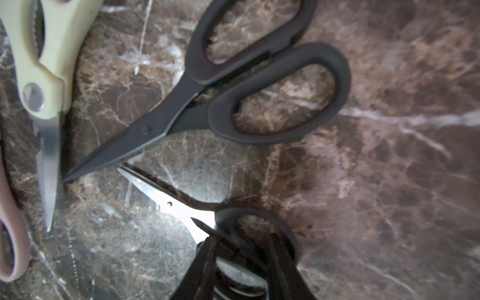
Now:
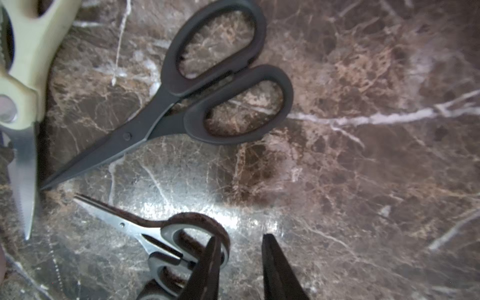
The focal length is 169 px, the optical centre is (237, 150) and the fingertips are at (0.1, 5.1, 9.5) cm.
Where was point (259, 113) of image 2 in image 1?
[300, 107]
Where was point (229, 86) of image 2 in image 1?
[264, 72]
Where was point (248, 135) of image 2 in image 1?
[284, 134]
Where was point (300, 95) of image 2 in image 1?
[357, 85]
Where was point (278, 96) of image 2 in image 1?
[326, 86]
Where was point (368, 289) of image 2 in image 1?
out of view
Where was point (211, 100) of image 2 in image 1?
[241, 90]
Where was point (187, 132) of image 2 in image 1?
[211, 128]
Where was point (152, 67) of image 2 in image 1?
[177, 53]
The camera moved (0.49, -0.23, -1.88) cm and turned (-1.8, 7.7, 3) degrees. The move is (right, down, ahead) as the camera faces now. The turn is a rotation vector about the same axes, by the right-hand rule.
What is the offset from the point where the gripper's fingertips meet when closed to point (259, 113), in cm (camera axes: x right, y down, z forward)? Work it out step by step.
Same point in image 1: (300, 107)
Lens distortion: small
With the camera's turn undone = (300, 107) rotated by (1.8, -7.7, -3) degrees = (273, 101)
Parallax in x = 273 - 259 = 14 px
Pixels from centre = 273 - 237 = 36 px
Depth = (focal length * move right - pixels from centre * move ahead) / parallax = (169 * 0.49 - 36 * (-1.88)) / 14 = (82.81 - (-67.68)) / 14 = 150.49 / 14 = 10.7 cm
Right of the camera = (x - centre x) * depth / focal length = (259 - 237) * 10.7 / 169 = 1.4 cm
Down from the camera = (y - centre y) * depth / focal length = (113 - 150) * 10.7 / 169 = -2.3 cm
Offset = (right, down, depth) - fingertips = (1.4, -2.3, 10.7) - (0.1, 5.1, 9.5) = (1.3, -7.4, 1.2) cm
Would closing now pinch that exact spot? no
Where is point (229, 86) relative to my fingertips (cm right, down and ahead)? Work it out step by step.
Same point in image 1: (264, 72)
Lens distortion: small
With the camera's turn undone = (264, 72) rotated by (1.8, -7.7, -3) degrees = (237, 66)
Parallax in y = 66 - 86 = -20 px
Pixels from centre = 66 - 150 = -84 px
Depth = (focal length * move down - pixels from centre * move ahead) / parallax = (169 * (-0.23) - (-84) * (-1.88)) / (-20) = (-38.87 - 157.92) / (-20) = -196.79 / (-20) = 9.8 cm
Right of the camera ~ -0.5 cm
Down from the camera ~ -3.5 cm
Offset = (right, down, depth) - fingertips = (-0.5, -3.5, 9.8) - (0.1, 5.1, 9.5) = (-0.6, -8.6, 0.3) cm
Would closing now pinch that exact spot? no
